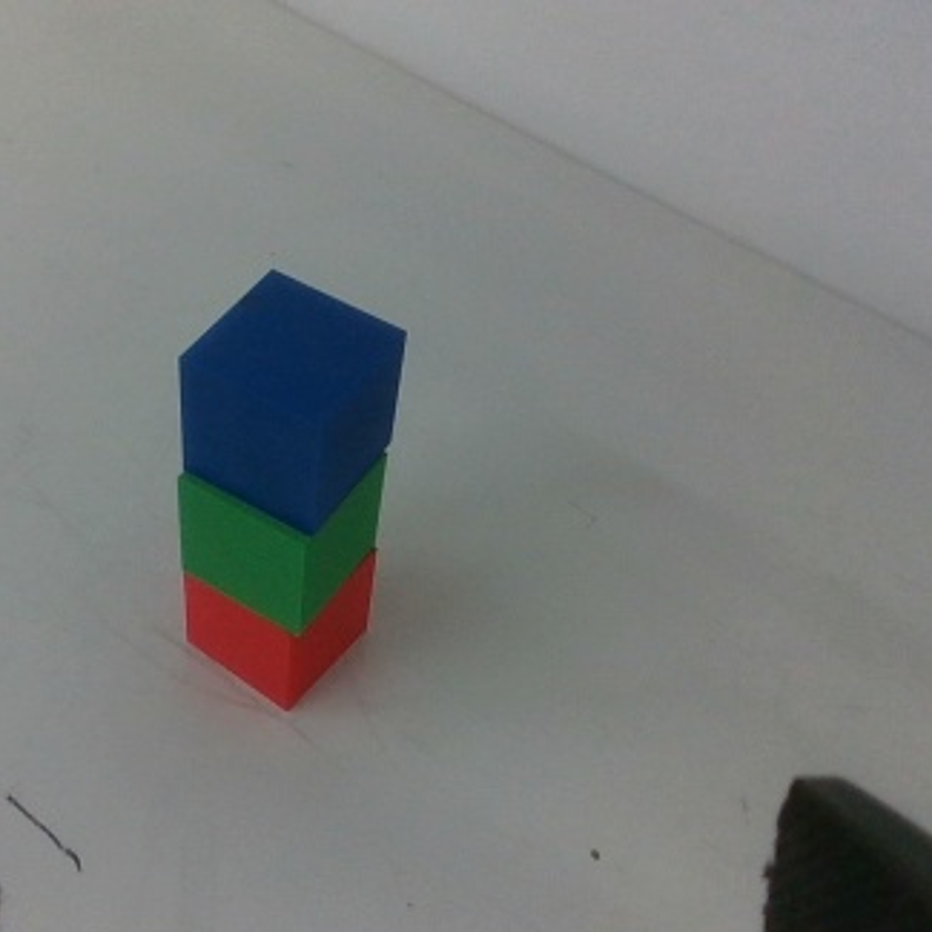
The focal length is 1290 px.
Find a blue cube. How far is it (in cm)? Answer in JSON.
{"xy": [293, 368], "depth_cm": 38.0}
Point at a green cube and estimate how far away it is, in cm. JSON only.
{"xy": [279, 569], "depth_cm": 42.0}
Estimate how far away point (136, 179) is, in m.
0.680
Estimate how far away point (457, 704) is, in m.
0.485
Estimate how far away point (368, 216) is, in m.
0.674
